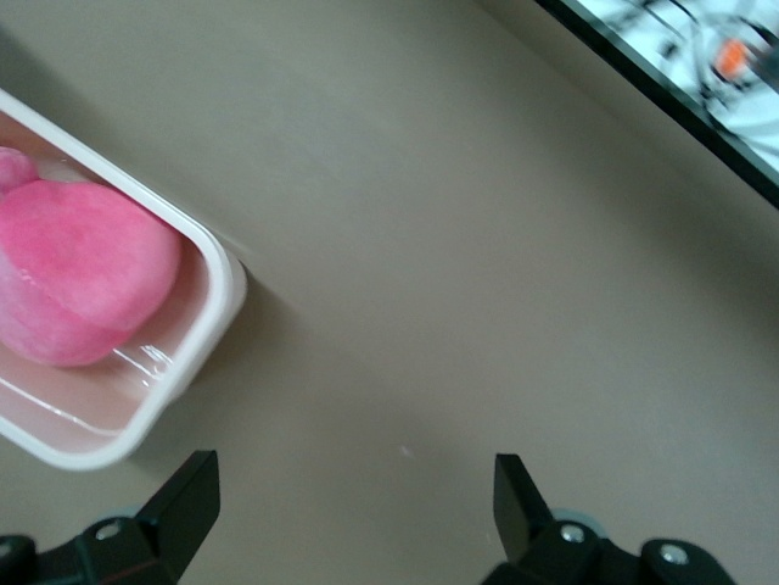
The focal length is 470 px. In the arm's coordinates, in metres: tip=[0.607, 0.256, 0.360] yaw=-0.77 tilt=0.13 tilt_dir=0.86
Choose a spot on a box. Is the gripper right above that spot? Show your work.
Box: at (213, 311)
Spot straight below the gripper: (383, 352)
Error right in the image ≈ -0.133 m
Error up in the image ≈ 0.051 m
Image right, in the arm's axes = (cos(yaw), sin(yaw)) = (cos(-0.77), sin(-0.77)) = (0.718, -0.696)
Image up, in the arm's axes = (-sin(yaw), cos(yaw)) = (0.696, 0.718)
Move = error right · image right + error up · image up = -0.133 · (0.718, -0.696) + 0.051 · (0.696, 0.718) = (-0.060, 0.129) m
Goal = tip + move = (0.607, 0.256) + (-0.060, 0.129) = (0.547, 0.385) m
Length of the move = √((-0.060)² + 0.129²) = 0.142 m
Lined up (within 0.02 m)? 0.142 ≥ 0.02, so no
